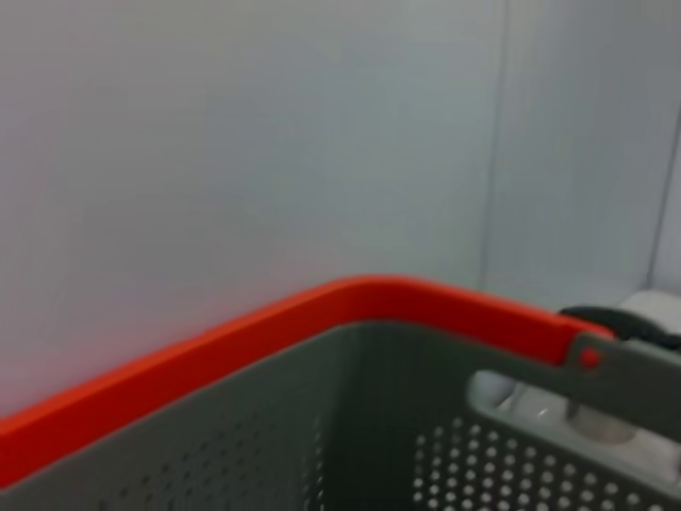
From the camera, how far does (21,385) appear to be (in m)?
0.248

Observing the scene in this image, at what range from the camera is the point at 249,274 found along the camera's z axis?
320 mm

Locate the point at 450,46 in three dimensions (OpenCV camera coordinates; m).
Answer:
(0.071, -0.130, 0.396)

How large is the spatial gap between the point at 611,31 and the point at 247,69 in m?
0.406

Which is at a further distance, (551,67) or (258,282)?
(551,67)

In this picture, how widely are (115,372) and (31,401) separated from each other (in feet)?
0.105

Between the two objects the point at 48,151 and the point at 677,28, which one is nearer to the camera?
the point at 48,151

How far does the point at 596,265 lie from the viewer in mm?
684

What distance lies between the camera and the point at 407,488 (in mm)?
384

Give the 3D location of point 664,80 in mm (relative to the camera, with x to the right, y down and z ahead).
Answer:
(351, -191, 694)

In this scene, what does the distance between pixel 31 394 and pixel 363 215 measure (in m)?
0.199

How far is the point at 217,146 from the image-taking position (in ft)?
0.941

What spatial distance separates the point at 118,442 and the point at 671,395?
0.230m

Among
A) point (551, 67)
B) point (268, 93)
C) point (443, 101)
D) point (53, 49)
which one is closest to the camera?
point (53, 49)

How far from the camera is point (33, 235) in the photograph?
0.776ft

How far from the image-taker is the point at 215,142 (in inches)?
11.22

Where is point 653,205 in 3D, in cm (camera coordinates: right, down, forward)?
(38.0, -6.4, 77.7)

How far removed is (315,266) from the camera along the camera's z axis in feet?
1.169

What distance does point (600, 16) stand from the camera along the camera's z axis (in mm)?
539

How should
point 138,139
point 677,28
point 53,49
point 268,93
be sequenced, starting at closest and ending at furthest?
point 53,49
point 138,139
point 268,93
point 677,28

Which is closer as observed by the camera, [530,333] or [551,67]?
[530,333]

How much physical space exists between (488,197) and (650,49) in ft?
0.983

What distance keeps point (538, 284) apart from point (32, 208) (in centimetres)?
46.3
